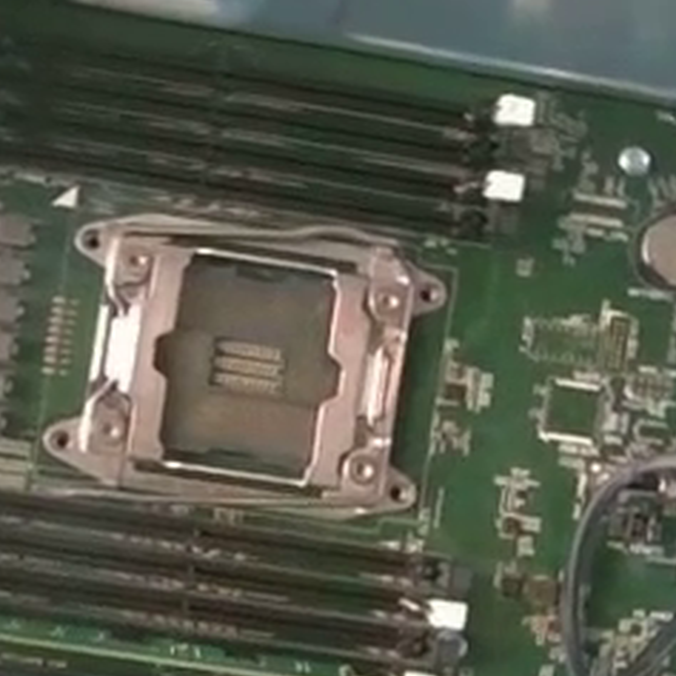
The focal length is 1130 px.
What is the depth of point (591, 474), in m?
0.318
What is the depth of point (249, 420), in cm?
31.2
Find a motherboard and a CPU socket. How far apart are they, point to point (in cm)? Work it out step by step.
Motherboard: at (166, 380), depth ≈ 31.1 cm
CPU socket: at (246, 363), depth ≈ 31.3 cm
Offset in the image plane ≈ 2.3 cm
Depth offset = 31.3 − 31.1 = 0.2 cm
Total distance = √(offset in the image plane² + depth offset²) = √(2.3² + 0.2²) = 2.3 cm
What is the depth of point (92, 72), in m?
0.314
